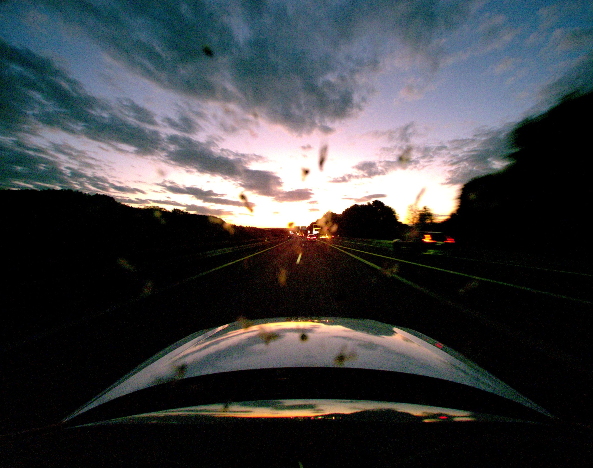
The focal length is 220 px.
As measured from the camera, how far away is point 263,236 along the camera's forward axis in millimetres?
27995

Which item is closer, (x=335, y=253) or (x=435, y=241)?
(x=435, y=241)

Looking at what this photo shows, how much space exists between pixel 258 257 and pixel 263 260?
65.1 inches

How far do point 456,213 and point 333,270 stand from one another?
21197mm

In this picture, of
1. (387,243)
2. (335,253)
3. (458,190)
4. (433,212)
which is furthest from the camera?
(433,212)

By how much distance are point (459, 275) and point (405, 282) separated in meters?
2.41

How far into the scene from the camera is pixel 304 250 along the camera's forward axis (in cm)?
2127

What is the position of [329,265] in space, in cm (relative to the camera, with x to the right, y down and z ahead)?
(135, 156, 1055)

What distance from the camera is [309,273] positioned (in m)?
8.44

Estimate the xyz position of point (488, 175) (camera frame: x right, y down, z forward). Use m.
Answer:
(17.93, -5.40, 21.19)

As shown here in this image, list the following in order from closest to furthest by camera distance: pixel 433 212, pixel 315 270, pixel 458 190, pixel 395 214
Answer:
pixel 315 270
pixel 458 190
pixel 433 212
pixel 395 214

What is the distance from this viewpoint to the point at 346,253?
665 inches

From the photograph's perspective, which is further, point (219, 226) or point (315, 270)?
point (219, 226)

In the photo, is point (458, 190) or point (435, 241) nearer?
point (435, 241)

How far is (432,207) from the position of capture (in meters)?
34.6

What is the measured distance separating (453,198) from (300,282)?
79.5 feet

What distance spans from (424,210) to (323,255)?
2720 cm

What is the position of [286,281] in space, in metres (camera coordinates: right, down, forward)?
(-0.46, 1.55, 7.11)

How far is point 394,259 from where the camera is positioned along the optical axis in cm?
1219

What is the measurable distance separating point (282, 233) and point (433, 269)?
50781 mm

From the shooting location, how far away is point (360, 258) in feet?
44.3

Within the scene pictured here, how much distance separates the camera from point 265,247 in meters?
26.4

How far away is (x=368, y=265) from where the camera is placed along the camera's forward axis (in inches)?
401
